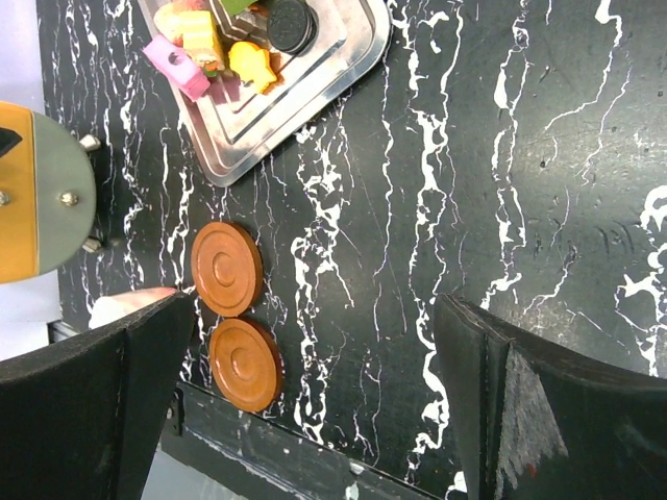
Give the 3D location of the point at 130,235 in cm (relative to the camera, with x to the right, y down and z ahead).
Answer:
(-29.4, -2.6, 58.9)

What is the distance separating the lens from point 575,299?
279 millimetres

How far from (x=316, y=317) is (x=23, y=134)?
440mm

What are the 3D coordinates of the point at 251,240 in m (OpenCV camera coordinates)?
(-0.090, -0.015, 0.445)

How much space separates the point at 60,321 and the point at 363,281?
0.675 metres

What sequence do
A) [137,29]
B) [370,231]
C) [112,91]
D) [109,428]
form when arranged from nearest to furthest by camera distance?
[109,428] → [370,231] → [137,29] → [112,91]

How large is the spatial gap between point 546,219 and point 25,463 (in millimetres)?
301

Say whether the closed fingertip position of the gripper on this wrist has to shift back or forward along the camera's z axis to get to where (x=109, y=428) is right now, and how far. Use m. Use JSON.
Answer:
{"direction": "back", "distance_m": 0.059}

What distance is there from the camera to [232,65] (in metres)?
0.410

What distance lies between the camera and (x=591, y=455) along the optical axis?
63mm

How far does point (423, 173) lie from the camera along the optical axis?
1.086ft

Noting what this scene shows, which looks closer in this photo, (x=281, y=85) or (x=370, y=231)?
(x=370, y=231)

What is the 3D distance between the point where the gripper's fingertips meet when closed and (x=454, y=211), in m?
0.205

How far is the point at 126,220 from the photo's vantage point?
1.939 ft

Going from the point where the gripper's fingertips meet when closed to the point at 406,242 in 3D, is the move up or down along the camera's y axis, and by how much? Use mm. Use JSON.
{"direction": "up", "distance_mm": 27}

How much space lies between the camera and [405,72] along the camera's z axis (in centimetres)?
33.0

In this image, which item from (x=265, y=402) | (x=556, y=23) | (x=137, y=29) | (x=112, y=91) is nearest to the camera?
(x=556, y=23)

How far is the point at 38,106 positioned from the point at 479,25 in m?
0.745

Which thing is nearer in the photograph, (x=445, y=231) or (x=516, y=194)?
(x=516, y=194)

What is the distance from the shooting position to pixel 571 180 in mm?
273

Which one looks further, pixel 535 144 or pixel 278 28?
pixel 278 28

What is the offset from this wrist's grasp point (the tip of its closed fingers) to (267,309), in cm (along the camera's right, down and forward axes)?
(-6.5, 4.4, 30.0)

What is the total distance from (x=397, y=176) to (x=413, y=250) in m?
0.063

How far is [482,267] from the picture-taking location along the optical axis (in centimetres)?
31.4

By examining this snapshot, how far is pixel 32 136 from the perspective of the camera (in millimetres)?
518

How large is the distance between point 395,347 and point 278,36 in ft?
1.002

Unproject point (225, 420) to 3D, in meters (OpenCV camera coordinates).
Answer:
(-0.138, 0.212, 0.518)
